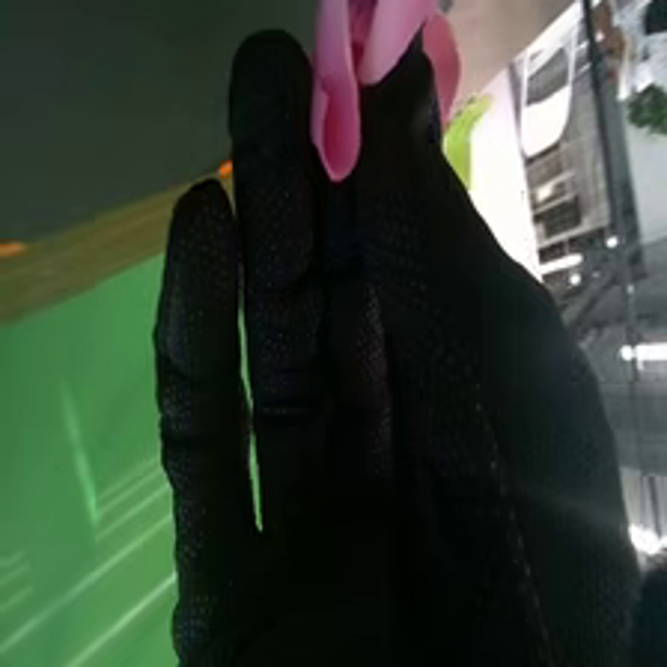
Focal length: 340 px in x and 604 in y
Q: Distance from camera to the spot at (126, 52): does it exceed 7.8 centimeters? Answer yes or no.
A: Yes
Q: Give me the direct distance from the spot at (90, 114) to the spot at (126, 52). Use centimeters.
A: 3.3 centimeters or so.
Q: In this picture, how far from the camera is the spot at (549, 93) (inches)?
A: The camera is 85.5 inches from the spot at (549, 93).
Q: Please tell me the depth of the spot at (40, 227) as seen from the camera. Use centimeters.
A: About 21.4 centimeters from the camera.
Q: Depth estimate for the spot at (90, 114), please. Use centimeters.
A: Depth: 17.1 centimeters.
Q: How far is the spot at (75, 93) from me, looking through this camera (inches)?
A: It's about 6.3 inches away.
